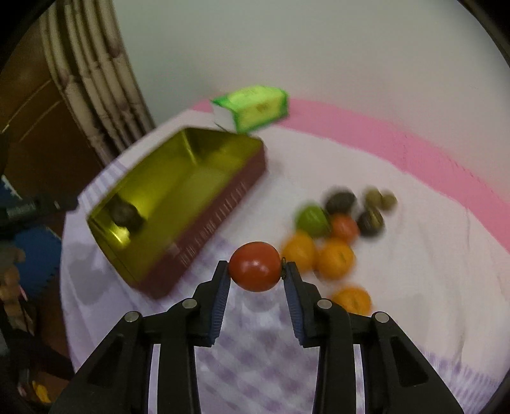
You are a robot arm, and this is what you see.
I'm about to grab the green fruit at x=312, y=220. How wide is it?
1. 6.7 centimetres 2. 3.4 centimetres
2
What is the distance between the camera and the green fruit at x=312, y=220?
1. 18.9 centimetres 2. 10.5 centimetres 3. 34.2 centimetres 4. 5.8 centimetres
1
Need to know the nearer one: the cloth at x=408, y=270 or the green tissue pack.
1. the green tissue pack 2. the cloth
2
